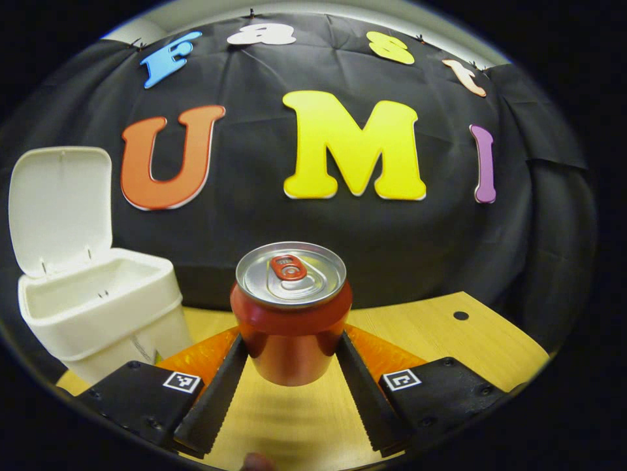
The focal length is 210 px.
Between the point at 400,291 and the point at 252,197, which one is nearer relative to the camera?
the point at 252,197

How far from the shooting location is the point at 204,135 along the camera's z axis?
0.393 meters

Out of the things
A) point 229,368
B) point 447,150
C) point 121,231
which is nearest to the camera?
point 229,368

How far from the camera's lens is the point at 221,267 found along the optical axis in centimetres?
45.0

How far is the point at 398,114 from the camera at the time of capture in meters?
0.437

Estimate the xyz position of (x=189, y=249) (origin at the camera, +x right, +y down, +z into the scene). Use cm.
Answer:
(-28.9, 3.6, 42.7)

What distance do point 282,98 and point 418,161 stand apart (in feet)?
1.239

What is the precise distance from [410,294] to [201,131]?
0.759m

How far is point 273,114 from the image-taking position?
0.404 meters

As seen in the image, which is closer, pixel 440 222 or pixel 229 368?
pixel 229 368

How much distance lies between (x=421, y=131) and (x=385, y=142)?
5.33 inches

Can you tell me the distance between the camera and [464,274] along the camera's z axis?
0.586 m

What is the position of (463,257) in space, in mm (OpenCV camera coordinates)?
(500, 76, 561)

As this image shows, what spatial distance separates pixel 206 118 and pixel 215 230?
32.3cm

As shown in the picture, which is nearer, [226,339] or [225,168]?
[226,339]

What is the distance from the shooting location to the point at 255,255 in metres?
0.108

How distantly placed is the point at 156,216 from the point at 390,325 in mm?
672

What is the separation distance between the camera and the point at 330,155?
0.435 metres

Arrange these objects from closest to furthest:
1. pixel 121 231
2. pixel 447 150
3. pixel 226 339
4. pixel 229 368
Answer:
1. pixel 229 368
2. pixel 226 339
3. pixel 121 231
4. pixel 447 150

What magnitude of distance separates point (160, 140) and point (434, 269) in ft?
2.840

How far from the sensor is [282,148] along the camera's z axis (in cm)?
42.0

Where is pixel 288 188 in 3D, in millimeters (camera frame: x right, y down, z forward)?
(-53, -114, 434)

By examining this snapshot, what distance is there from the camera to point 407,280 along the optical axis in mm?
542
